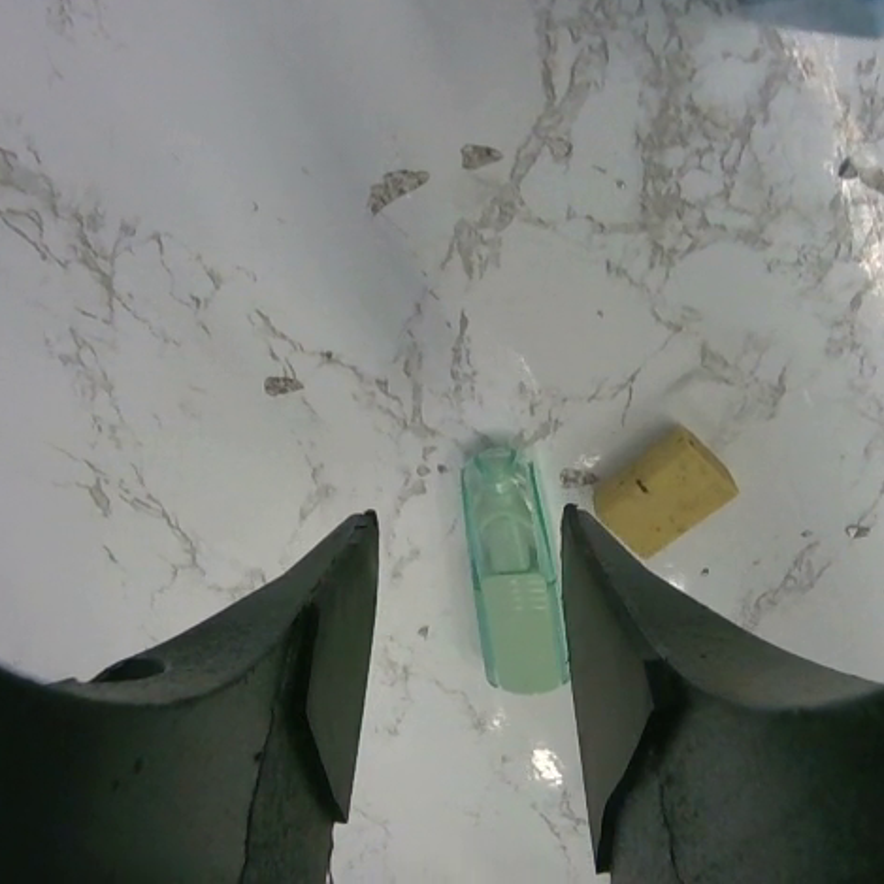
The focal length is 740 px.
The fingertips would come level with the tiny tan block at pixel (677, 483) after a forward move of 3.2 centimeters.
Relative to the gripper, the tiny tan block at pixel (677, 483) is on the right.
